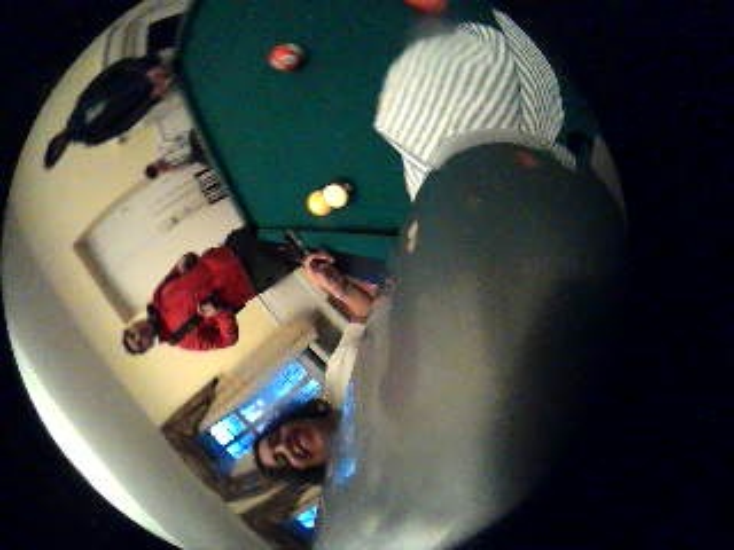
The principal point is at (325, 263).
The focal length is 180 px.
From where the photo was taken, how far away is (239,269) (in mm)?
1020

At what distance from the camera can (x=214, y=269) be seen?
97.0 cm

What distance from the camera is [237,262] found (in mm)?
1021

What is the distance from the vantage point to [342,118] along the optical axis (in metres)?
0.237

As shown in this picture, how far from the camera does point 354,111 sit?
218mm

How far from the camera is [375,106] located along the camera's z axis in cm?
19.7
